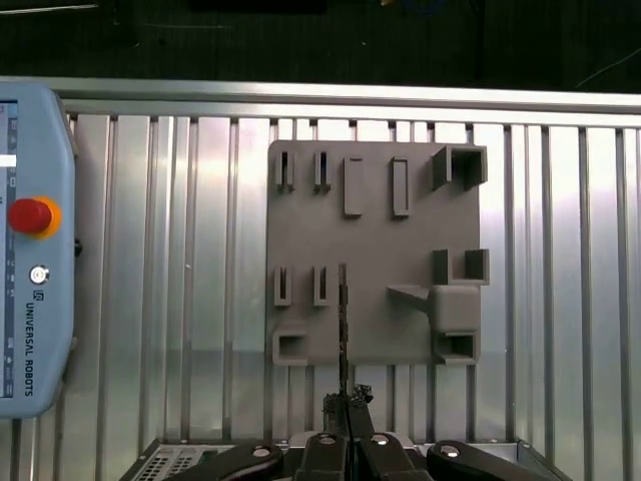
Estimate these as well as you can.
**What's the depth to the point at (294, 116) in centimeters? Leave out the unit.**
39.6

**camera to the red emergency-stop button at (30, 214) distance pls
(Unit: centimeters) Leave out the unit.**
32.2

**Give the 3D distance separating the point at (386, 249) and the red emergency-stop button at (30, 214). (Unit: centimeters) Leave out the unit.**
31.0

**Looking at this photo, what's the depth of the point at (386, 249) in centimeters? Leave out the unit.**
38.6

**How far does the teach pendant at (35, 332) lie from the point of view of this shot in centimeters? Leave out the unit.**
33.7

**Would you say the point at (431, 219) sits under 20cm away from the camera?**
No.

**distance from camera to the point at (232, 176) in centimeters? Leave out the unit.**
39.2

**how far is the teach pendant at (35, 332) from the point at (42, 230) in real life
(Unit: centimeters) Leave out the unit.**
8.7

